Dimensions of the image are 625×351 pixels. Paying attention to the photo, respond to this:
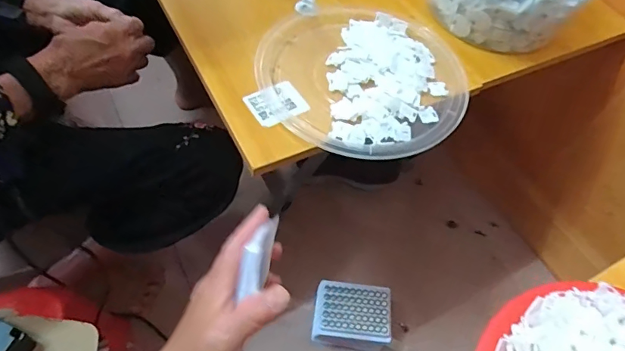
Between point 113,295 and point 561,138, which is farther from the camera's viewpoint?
point 561,138

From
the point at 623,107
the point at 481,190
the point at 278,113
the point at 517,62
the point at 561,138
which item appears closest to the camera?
the point at 278,113

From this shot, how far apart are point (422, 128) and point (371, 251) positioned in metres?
0.619

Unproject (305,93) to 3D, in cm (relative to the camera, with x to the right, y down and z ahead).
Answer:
(-0.8, -9.2, 50.8)

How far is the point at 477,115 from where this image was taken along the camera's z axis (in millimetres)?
985

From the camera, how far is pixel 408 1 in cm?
62.1

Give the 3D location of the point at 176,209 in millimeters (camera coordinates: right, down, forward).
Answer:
(-184, 46, 618)

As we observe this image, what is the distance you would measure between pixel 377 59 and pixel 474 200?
61.9 cm

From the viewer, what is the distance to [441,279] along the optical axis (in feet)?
3.283

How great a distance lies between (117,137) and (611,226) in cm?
79.1

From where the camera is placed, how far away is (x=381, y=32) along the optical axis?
0.564 metres

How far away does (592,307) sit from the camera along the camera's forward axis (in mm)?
375

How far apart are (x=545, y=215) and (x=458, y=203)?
179 millimetres

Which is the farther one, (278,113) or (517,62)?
(517,62)

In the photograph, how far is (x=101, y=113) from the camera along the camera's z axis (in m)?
1.052

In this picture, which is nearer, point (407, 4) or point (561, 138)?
point (407, 4)

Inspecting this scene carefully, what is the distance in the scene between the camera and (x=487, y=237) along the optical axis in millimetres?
1004

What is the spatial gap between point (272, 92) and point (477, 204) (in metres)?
0.699

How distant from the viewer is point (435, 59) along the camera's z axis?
553 mm

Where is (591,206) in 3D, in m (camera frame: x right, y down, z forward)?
(0.491, 0.055, 0.803)

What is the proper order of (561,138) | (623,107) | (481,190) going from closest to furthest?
(623,107) < (561,138) < (481,190)

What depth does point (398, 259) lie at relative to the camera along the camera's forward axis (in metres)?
1.068

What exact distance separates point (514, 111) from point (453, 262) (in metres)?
0.348
